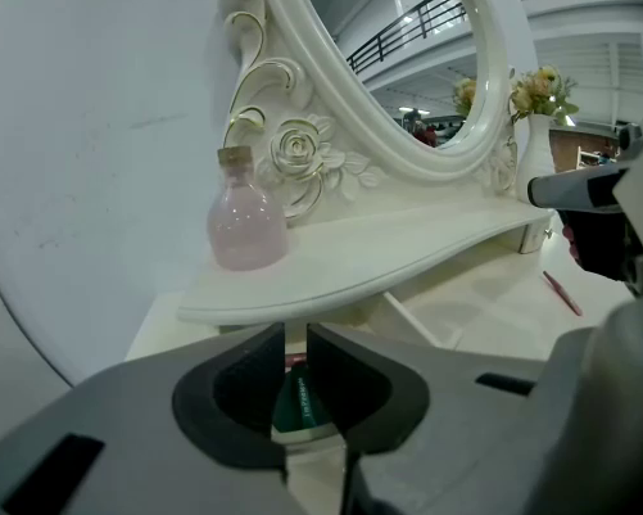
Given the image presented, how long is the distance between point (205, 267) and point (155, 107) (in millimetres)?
218

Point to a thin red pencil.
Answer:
[561, 293]

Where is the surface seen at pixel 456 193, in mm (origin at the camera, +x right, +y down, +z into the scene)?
(261, -114, 328)

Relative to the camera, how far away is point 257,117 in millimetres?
167

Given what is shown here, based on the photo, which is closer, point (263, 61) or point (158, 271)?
point (263, 61)

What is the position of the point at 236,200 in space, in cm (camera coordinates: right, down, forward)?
(-7.1, -4.7, 14.7)

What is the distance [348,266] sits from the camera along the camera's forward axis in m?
0.167

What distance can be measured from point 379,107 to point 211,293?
274 mm

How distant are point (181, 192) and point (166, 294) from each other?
16.9 centimetres

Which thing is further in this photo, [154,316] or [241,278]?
[154,316]

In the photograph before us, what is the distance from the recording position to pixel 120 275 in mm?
215

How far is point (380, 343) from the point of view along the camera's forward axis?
0.264 feet

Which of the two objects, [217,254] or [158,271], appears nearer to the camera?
[217,254]

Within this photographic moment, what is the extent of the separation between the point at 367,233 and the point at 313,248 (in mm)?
73

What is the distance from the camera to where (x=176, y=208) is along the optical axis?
0.210 metres

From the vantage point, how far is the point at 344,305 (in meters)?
0.144

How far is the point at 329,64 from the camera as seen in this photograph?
153 millimetres

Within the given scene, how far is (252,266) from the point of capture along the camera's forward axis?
162 mm
